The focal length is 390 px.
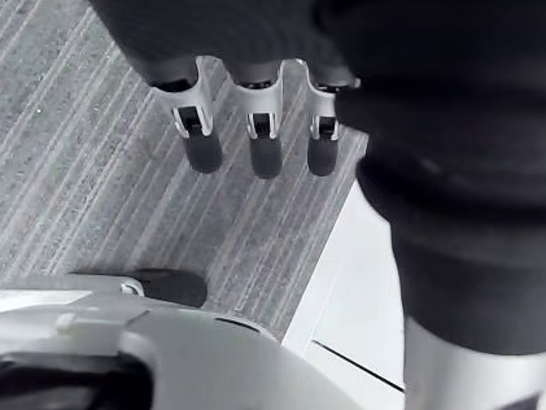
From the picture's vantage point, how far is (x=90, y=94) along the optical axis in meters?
0.548

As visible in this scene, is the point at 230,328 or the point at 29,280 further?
the point at 29,280

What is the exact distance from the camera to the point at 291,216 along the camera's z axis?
0.610 metres

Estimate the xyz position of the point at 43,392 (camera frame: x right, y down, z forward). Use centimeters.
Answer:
(-4.6, 3.8, 8.9)

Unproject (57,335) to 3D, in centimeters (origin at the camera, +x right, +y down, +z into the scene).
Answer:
(-5.0, 3.0, 10.3)

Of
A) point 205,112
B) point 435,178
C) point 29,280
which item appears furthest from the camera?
point 29,280

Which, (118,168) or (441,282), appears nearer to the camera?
(441,282)

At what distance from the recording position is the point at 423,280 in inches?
2.62

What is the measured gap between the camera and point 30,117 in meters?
0.539

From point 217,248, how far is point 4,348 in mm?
485

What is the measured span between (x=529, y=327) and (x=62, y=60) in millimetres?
602

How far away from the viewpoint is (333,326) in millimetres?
544

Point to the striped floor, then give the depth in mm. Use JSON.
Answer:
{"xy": [30, 117], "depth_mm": 539}

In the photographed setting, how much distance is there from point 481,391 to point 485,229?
0.033m

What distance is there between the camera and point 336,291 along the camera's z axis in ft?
1.877

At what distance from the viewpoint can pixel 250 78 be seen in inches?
6.49

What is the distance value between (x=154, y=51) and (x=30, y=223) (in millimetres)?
515

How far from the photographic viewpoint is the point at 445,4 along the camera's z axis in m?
0.045
